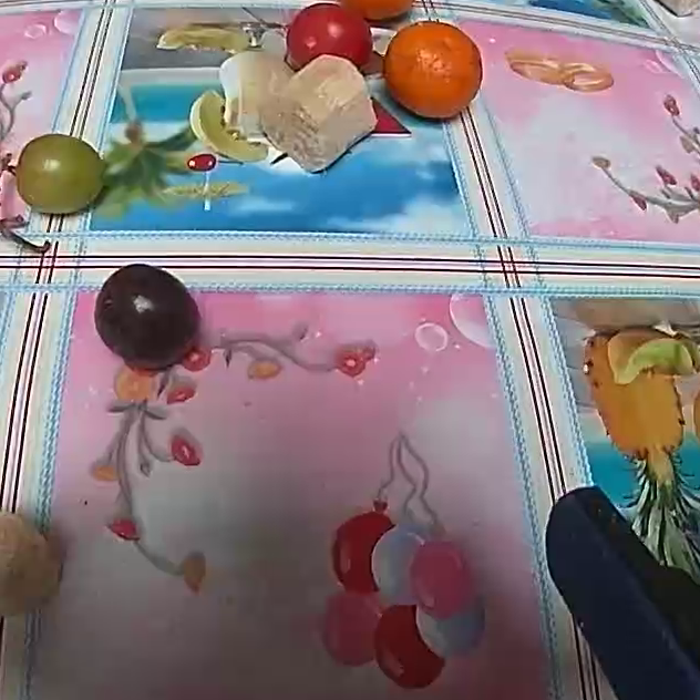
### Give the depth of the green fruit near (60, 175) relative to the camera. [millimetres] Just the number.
195

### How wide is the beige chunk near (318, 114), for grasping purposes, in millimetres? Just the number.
37

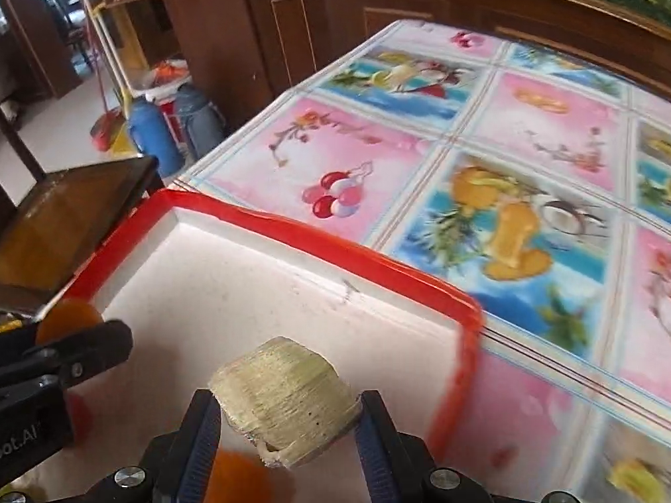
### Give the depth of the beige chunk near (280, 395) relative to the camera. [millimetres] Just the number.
95

